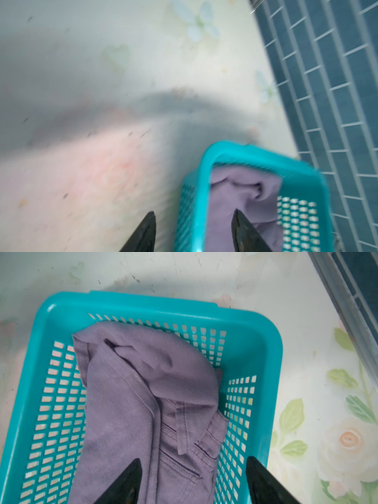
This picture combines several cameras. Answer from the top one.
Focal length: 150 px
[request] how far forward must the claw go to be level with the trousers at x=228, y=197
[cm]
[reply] 8.9
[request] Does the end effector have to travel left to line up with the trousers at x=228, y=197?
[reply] no
